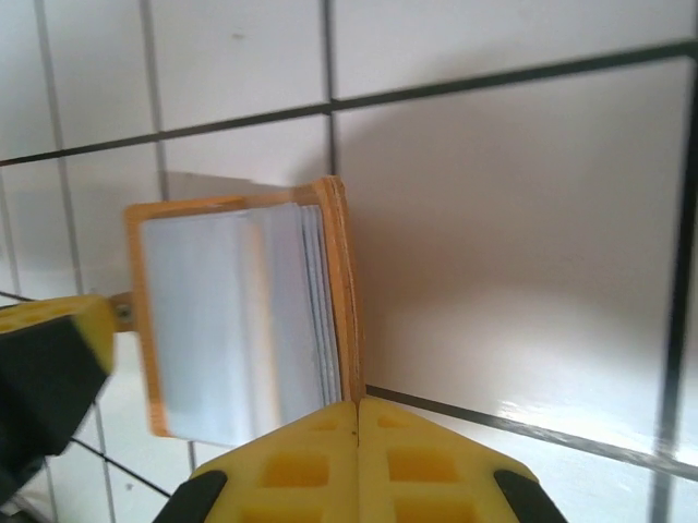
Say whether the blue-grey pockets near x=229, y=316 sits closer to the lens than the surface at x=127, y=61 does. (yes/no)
yes
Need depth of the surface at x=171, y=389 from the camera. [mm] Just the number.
181
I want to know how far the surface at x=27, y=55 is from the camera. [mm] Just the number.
258
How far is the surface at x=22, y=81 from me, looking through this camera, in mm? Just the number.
267
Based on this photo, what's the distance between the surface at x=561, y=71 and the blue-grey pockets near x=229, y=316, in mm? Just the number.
128
